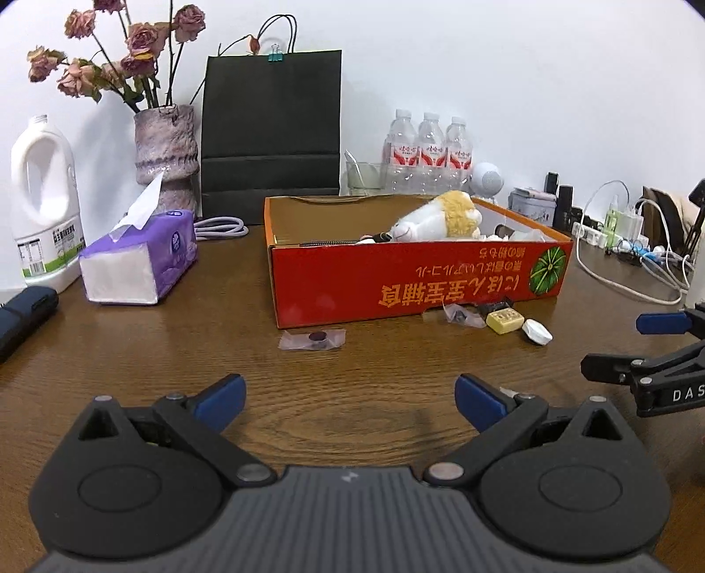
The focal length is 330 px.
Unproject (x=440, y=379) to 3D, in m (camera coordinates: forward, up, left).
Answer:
(0.220, -0.059, -0.063)

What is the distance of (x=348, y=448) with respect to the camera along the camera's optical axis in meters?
0.17

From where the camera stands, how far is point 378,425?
0.18 meters

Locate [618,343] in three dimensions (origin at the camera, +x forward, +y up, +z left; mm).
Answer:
(255, -50, -278)

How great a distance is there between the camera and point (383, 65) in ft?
1.90

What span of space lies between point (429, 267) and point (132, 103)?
1.966ft

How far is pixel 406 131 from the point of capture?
618mm

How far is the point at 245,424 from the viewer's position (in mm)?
178

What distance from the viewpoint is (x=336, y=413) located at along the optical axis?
0.626 ft

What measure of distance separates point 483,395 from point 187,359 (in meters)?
0.21

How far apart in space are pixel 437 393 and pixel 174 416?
17.0 cm

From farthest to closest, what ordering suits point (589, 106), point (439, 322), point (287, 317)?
point (589, 106) > point (439, 322) > point (287, 317)

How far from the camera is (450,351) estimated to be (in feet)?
0.81

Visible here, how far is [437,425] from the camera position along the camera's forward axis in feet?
0.60

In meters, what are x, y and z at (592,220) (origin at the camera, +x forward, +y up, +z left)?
(0.680, 0.196, -0.637)

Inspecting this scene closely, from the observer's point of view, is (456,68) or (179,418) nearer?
(179,418)

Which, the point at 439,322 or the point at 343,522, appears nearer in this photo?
the point at 343,522

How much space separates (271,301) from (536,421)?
272 millimetres

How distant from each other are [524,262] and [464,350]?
0.415ft

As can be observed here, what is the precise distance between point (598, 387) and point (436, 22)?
0.77 metres

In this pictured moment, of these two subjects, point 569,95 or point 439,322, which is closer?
point 439,322

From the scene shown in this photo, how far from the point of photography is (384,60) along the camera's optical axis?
22.53 inches

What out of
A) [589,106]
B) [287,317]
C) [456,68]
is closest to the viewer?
[287,317]
